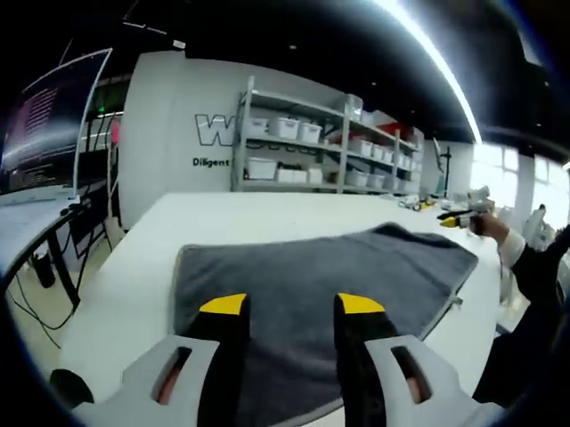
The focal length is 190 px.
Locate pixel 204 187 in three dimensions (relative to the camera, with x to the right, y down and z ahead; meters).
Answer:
(-1.174, -0.366, 2.451)

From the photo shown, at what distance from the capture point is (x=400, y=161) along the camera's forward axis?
3.44 metres

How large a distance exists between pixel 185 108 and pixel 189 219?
2.35 m

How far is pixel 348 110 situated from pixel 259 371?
3121 millimetres

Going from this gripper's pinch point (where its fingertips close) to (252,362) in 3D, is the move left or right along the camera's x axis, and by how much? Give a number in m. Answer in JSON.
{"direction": "left", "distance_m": 0.030}

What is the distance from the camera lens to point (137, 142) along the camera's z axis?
1747mm

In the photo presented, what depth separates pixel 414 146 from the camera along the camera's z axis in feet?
12.20

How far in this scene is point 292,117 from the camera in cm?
275.8

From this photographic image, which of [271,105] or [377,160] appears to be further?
[377,160]

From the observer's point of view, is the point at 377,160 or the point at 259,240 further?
the point at 377,160

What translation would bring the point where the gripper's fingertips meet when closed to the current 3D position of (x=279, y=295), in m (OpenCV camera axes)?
(-0.010, 0.060, 0.113)

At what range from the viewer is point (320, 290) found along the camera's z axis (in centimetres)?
25.6

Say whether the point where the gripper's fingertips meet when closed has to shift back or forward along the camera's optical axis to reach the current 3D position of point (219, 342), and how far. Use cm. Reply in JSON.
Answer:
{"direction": "back", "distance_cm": 6.2}

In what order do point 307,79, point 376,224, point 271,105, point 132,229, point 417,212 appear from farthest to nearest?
point 307,79 > point 271,105 > point 417,212 > point 376,224 > point 132,229

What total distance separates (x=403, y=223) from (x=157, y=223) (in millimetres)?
898

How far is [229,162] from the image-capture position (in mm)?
2537

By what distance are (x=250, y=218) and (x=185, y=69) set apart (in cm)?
274.4

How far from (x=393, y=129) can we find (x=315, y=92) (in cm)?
248.9

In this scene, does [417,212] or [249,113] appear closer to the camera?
[417,212]

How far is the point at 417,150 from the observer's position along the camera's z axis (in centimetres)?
382.9

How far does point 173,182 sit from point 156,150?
51.5 cm

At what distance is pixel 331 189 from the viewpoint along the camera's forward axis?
3.22 meters

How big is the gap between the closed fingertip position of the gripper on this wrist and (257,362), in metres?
0.09

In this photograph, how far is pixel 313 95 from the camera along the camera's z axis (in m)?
2.86

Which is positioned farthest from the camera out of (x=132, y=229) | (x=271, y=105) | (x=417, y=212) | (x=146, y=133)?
(x=271, y=105)

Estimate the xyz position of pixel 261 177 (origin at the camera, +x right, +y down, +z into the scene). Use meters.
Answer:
(-0.357, -0.477, 2.467)

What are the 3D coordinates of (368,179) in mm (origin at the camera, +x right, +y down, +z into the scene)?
(1524, -651, 3343)
